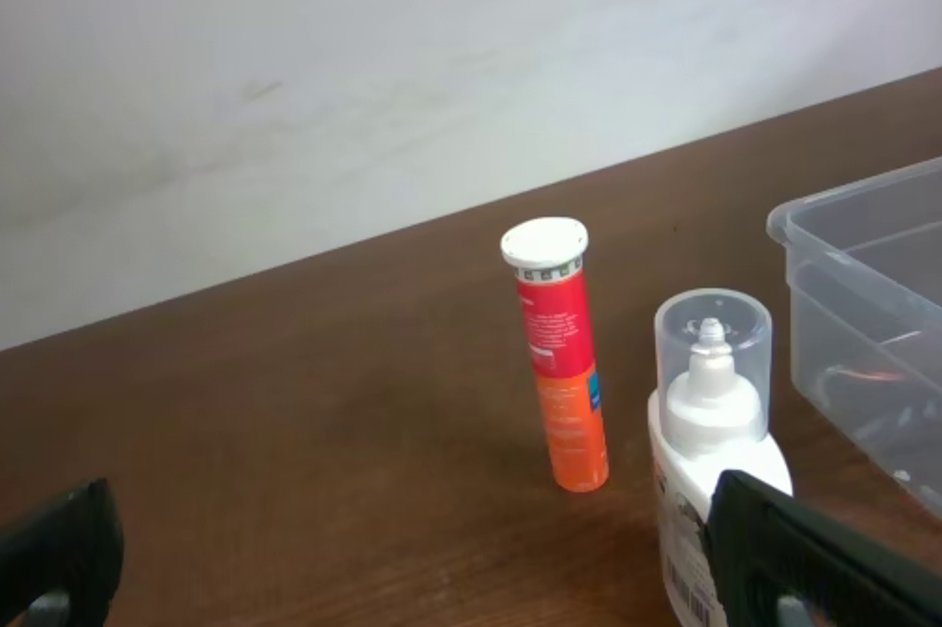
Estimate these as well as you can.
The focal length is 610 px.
Query: my fingertips and the white cap at (544, 242): how far apart, in centimeters?
Result: 16.3 centimetres
Query: Determine whether the white bottle at (706, 405) is within 8 centimetres of the end-effector fingertips. (yes/no)
Result: No
